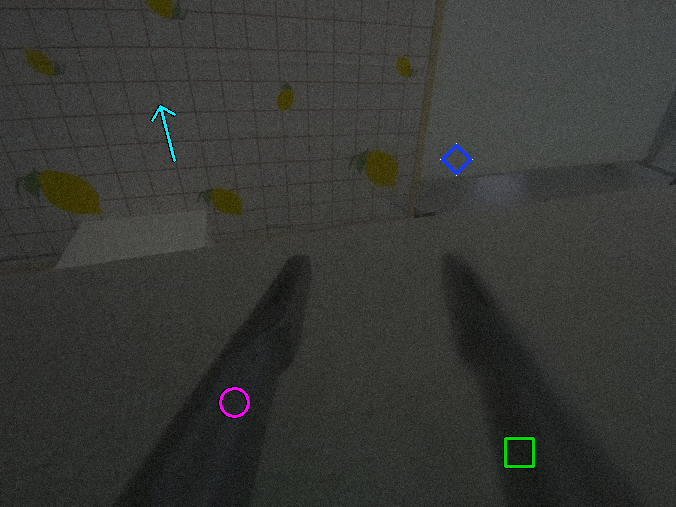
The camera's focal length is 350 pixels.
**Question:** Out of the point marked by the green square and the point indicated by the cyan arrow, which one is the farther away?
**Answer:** the point indicated by the cyan arrow

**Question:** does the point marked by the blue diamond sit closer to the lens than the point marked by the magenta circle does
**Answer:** no

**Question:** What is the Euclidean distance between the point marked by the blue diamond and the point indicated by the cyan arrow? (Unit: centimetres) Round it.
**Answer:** roughly 79 centimetres

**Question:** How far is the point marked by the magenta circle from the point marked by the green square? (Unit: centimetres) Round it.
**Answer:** roughly 5 centimetres

